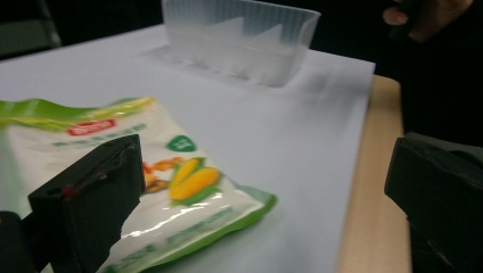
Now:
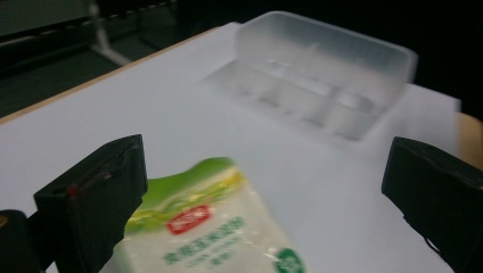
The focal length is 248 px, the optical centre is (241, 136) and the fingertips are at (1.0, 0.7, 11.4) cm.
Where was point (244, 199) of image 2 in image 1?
[151, 113]
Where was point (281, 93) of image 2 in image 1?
[209, 53]
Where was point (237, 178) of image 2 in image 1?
[149, 101]
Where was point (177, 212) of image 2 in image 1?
[81, 123]
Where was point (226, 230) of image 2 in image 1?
[127, 131]
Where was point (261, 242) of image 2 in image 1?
[158, 136]
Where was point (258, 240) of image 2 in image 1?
[156, 135]
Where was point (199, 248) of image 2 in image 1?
[95, 140]
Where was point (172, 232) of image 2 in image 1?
[71, 134]
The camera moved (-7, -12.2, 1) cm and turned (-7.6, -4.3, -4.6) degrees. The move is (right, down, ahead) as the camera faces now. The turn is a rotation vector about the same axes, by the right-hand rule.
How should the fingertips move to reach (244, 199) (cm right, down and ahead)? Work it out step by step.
Match in image 1: (151, 113)
Lens distortion: small
Without the rotation = (151, 113) rotated by (7.6, 4.3, 4.6) degrees = (173, 74)
Disparity in y = 74 − 199 = -125 px
Pixels from centre = 74 − 136 = -62 px
Depth = (focal length × move down − pixels from centre × move ahead) / disparity = (248 × (-12.2) − (-62) × 1) / (-125) = (-3025.6 − (-62)) / (-125) = -2963.6 / (-125) = 23.7 cm
Right of the camera = (x − centre x) × depth / focal length = (244 − 241) × 23.7 / 248 = 0.3 cm
Down from the camera = (y − centre y) × depth / focal length = (199 − 136) × 23.7 / 248 = 6.0 cm
From the fingertips = (right, down, depth) − fingertips = (0.3, 6.0, 23.7) − (1.0, 0.7, 11.4) = (-0.7, 5.3, 12.3) cm
Is that point where the fingertips would close? no
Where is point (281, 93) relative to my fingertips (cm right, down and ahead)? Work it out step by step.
Match in image 1: (209, 53)
Lens distortion: small
Without the rotation = (209, 53) rotated by (7.6, 4.3, 4.6) degrees = (235, 13)
Disparity in y = 13 − 93 = -80 px
Pixels from centre = 13 − 136 = -123 px
Depth = (focal length × move down − pixels from centre × move ahead) / disparity = (248 × (-12.2) − (-123) × 1) / (-80) = (-3025.6 − (-123)) / (-80) = -2902.6 / (-80) = 36.3 cm
Right of the camera = (x − centre x) × depth / focal length = (281 − 241) × 36.3 / 248 = 5.9 cm
Down from the camera = (y − centre y) × depth / focal length = (93 − 136) × 36.3 / 248 = -6.3 cm
From the fingertips = (right, down, depth) − fingertips = (5.9, -6.3, 36.3) − (1.0, 0.7, 11.4) = (4.9, -7.0, 24.9) cm
Is that point where the fingertips would close? no
